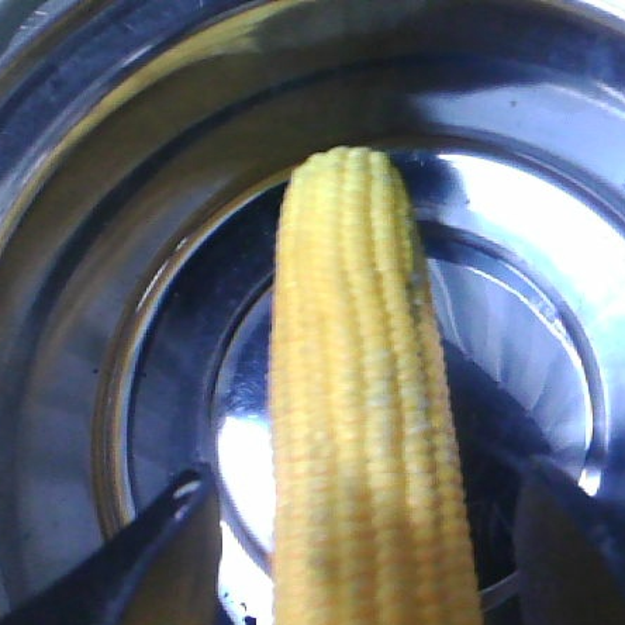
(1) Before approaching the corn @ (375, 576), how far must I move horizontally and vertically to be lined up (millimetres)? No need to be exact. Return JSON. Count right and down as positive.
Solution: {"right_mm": 1, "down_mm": 20}
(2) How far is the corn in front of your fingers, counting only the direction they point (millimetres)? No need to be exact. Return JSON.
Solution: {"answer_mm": 7}
